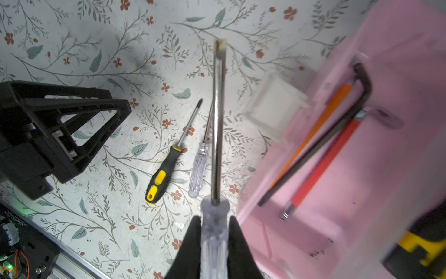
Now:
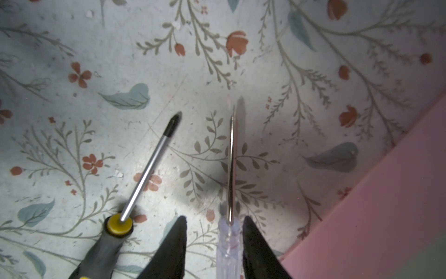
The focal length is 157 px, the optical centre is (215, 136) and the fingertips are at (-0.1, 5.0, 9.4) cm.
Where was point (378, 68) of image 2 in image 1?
[282, 73]
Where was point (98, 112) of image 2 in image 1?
[171, 101]
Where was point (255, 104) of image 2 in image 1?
[233, 92]
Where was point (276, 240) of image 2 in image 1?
[251, 161]
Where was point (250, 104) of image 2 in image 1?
[231, 93]
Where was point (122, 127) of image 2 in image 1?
[179, 106]
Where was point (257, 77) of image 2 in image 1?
[232, 82]
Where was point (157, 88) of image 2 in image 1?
[194, 89]
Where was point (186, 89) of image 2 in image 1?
[205, 89]
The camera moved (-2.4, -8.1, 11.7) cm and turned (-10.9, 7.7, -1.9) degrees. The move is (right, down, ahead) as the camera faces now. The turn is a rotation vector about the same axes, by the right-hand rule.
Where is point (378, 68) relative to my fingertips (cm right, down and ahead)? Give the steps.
Match in image 1: (282, 73)
Lens distortion: small
Corrected for the turn = (282, 73) rotated by (10.9, -7.7, 1.9) degrees = (266, 41)
Disparity in x = 266 - 378 = -112 px
Pixels from centre = 266 - 215 = 51 px
Depth = (focal length * move right - pixels from centre * move ahead) / disparity = (157 * (-2.4) - 51 * 11.7) / (-112) = (-376.8 - 596.7) / (-112) = -973.5 / (-112) = 8.7 cm
Right of the camera: about 9.1 cm
Down from the camera: about -3.5 cm
Offset = (right, down, depth) - fingertips = (9.1, -3.5, 8.7) - (-0.1, 5.0, 9.4) = (9.2, -8.5, -0.7) cm
Between the fingers? no
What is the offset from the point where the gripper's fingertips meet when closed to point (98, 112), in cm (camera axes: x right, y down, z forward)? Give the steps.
Match in image 1: (171, 101)
Lens distortion: small
Corrected for the turn = (171, 101) rotated by (10.9, -7.7, 1.9) degrees = (145, 63)
Disparity in y = 63 - 112 = -49 px
Pixels from centre = 63 - 136 = -73 px
Depth = (focal length * move down - pixels from centre * move ahead) / disparity = (157 * (-8.1) - (-73) * 11.7) / (-49) = (-1271.7 - (-854.1)) / (-49) = -417.6 / (-49) = 8.5 cm
Right of the camera = (x - centre x) * depth / focal length = (98 - 215) * 8.5 / 157 = -6.3 cm
Down from the camera = (y - centre y) * depth / focal length = (112 - 136) * 8.5 / 157 = -1.3 cm
Offset = (right, down, depth) - fingertips = (-6.3, -1.3, 8.5) - (-0.1, 5.0, 9.4) = (-6.2, -6.3, -0.9) cm
Between the fingers? no
